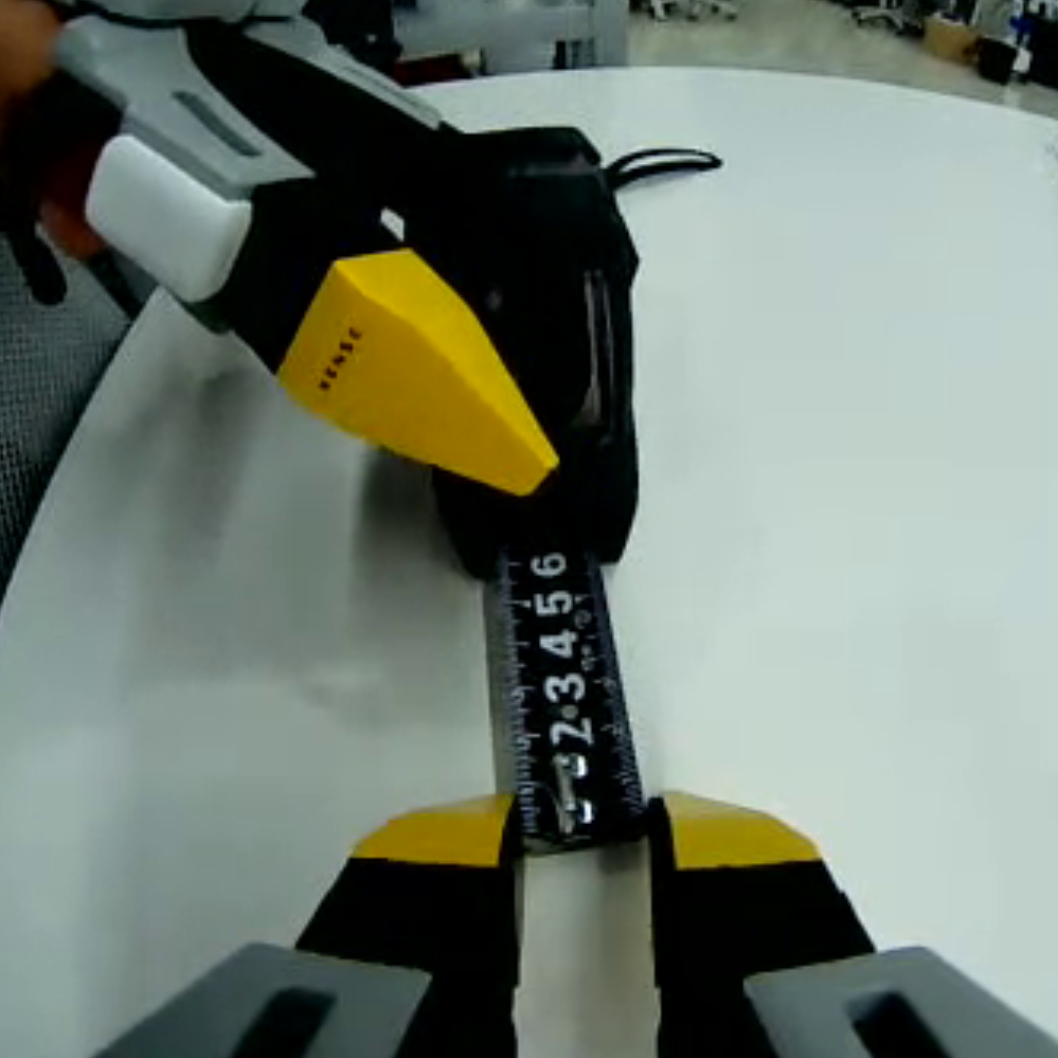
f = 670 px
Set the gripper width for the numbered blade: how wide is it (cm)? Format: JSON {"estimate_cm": 2.4}
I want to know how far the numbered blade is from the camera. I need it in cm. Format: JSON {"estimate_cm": 12.6}
